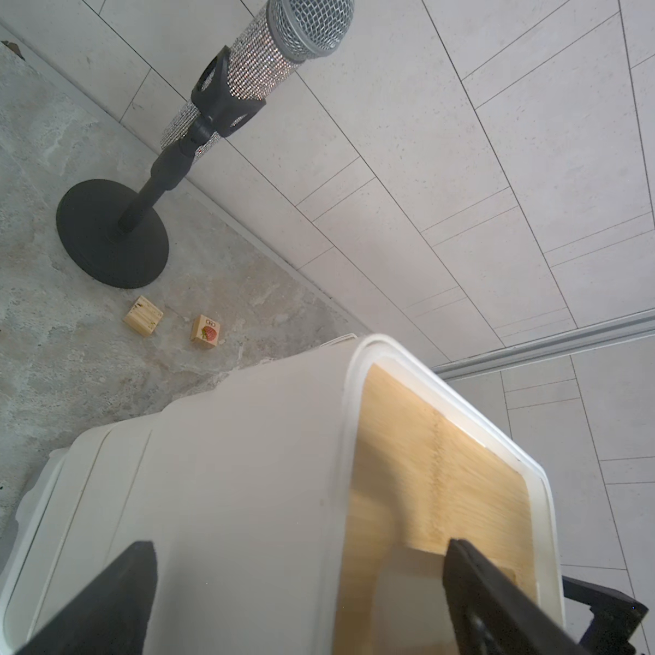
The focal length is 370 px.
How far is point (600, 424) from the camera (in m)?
0.65
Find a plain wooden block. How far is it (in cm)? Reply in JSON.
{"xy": [142, 319], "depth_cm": 38.4}
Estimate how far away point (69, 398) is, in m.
0.33
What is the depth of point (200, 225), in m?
0.49
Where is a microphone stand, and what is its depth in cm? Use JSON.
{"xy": [109, 224], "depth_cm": 38.3}
